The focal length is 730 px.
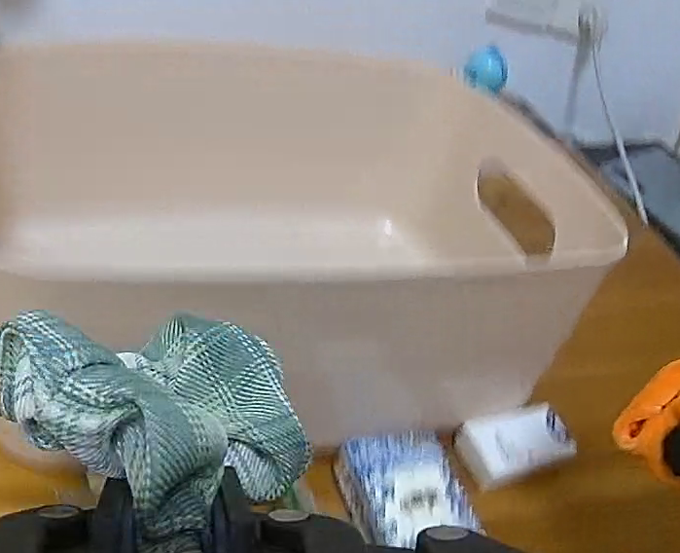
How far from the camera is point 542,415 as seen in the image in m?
0.361

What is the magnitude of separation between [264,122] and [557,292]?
0.668 ft

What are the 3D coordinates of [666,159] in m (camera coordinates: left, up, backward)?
(-0.433, 0.151, -0.875)

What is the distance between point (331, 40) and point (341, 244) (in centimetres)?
33.2

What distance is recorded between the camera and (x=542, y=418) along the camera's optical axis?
359 mm

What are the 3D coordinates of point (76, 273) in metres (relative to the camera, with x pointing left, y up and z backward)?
(0.076, 0.001, -0.200)

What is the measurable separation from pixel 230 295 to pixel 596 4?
0.722 m

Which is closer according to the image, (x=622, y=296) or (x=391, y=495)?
(x=391, y=495)

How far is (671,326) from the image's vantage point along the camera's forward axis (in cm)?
49.8

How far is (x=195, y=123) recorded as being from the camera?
0.395 metres

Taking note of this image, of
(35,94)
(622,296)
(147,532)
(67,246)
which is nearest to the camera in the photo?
(147,532)

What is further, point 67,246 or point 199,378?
point 67,246

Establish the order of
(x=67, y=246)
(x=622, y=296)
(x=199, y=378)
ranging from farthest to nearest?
1. (x=622, y=296)
2. (x=67, y=246)
3. (x=199, y=378)

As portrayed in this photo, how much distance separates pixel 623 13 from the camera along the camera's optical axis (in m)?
0.795

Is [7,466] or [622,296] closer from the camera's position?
[7,466]

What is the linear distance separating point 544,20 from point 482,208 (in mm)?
446

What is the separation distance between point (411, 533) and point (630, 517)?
0.141 m

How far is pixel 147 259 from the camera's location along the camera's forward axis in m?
0.396

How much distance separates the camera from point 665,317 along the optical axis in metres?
0.504

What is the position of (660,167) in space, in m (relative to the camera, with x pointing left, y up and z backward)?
(-0.411, 0.135, -0.852)

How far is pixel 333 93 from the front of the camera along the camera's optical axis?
41.9cm

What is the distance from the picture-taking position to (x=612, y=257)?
29.5 centimetres

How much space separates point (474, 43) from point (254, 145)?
0.432 m
